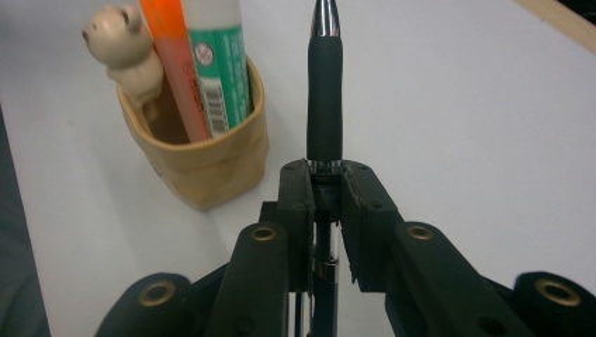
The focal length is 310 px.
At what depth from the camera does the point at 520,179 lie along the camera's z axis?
0.225m

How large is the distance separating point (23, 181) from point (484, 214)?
305 mm

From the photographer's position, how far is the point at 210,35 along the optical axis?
0.134 m

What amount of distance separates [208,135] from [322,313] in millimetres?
125

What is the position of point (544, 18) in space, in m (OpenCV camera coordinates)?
(0.272, -0.164, 0.334)

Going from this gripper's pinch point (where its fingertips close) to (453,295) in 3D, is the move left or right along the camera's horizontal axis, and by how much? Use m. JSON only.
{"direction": "right", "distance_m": 0.018}

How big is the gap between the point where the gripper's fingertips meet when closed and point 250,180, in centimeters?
8.4

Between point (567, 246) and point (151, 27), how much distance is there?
0.280 meters

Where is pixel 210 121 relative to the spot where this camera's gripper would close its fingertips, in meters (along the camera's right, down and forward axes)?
(-0.054, -0.031, 0.046)

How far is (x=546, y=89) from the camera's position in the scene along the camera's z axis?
27.4 cm

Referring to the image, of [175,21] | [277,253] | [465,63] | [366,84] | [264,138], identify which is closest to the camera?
[277,253]

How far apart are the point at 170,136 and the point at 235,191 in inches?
2.02

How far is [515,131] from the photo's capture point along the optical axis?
24.7cm

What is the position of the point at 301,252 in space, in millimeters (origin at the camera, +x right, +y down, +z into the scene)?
(1, 20, 74)

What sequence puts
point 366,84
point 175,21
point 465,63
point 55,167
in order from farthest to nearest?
point 465,63 > point 366,84 > point 55,167 > point 175,21

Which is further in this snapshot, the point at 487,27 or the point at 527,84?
the point at 487,27

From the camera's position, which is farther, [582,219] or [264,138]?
[582,219]

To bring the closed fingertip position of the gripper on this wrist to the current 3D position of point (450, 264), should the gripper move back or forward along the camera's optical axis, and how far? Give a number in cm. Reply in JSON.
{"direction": "back", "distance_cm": 5.2}

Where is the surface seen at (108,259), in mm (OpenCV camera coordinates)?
(-109, 53, 176)

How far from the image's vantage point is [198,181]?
15.6cm

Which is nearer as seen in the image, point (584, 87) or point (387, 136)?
point (387, 136)

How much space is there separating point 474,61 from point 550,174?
12.3 centimetres

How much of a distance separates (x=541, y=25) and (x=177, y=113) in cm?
37.9

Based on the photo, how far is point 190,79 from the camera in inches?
6.23

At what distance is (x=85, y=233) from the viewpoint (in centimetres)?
18.1

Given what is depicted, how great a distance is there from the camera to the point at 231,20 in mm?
134

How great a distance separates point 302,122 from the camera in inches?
9.26
